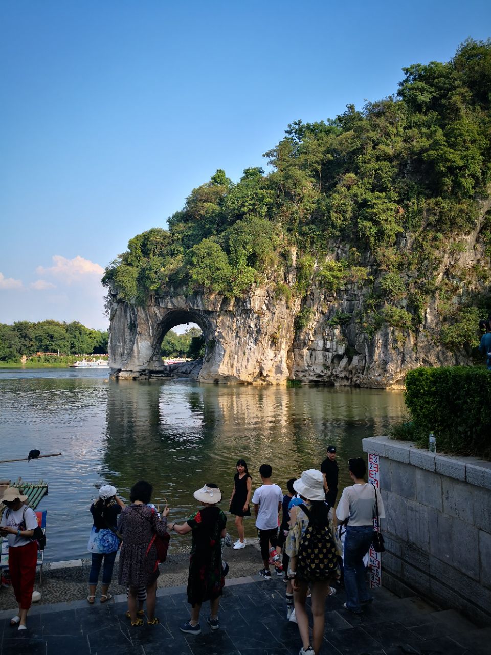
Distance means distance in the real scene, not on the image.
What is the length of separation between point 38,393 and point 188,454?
83.1 ft

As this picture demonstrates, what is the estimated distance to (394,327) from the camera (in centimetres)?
3862

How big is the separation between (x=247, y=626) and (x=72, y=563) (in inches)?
125

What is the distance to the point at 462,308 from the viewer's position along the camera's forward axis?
37312 mm

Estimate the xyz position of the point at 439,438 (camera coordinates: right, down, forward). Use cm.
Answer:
(241, 138, 576)

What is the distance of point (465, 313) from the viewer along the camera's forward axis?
36562mm

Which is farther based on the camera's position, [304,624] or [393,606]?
[393,606]

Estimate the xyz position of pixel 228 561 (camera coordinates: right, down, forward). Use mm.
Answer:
(-245, 3446, 6852)

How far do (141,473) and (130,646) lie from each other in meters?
8.90

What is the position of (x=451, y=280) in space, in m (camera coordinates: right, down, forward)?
(17.05, -3.91, 38.34)

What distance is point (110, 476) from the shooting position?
12.6 meters

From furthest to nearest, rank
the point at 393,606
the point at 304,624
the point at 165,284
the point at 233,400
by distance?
the point at 165,284, the point at 233,400, the point at 393,606, the point at 304,624

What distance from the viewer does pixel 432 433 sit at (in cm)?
575

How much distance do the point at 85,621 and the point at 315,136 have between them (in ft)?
185

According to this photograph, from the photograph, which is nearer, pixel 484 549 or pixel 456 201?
pixel 484 549

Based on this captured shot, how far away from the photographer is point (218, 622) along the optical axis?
15.3 feet

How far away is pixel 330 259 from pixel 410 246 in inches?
304

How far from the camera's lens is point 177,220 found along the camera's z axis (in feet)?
182

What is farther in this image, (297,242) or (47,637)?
(297,242)

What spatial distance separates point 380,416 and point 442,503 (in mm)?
18220

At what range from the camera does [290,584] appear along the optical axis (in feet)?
16.1

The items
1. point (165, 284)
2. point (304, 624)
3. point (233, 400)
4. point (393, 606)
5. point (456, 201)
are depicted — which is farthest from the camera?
point (165, 284)

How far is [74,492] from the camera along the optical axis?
11.3 meters
